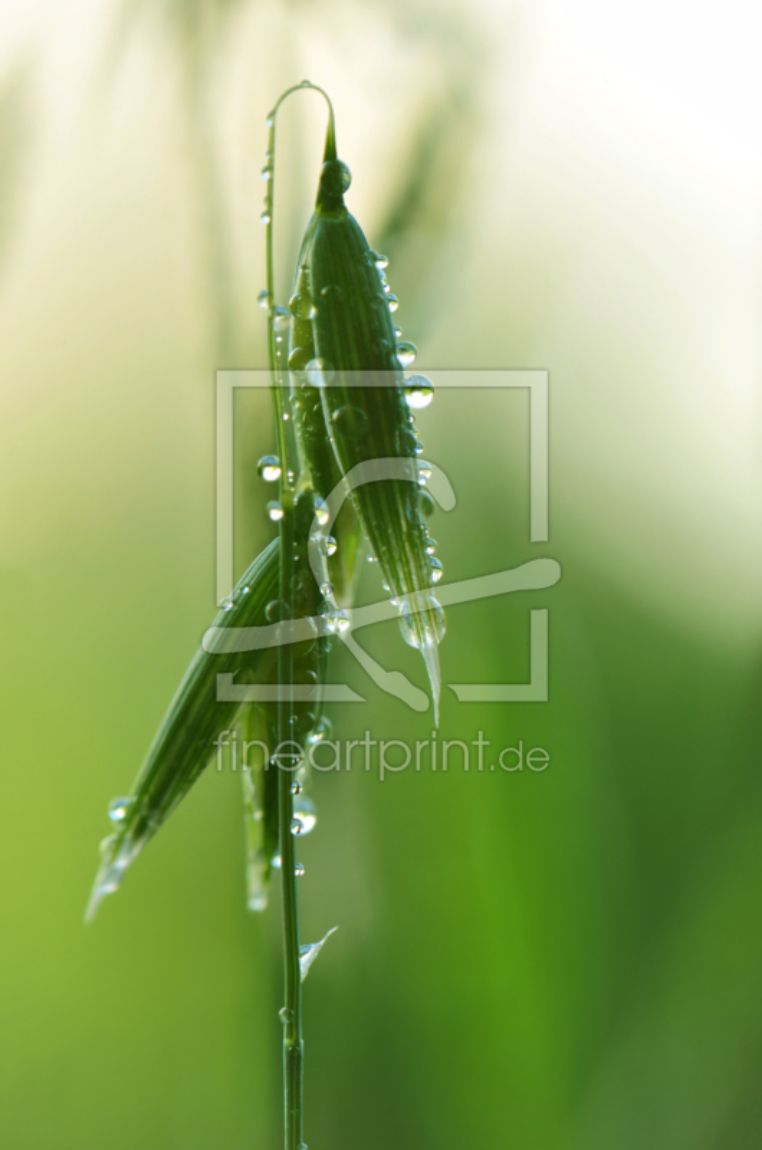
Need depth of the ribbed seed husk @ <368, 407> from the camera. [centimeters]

~3.2 cm.

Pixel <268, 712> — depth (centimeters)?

~3.6 cm.

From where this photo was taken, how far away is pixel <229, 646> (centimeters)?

~3.6 cm.

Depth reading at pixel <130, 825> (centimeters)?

~3.3 cm.

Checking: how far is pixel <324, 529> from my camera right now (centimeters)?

~3.6 cm.

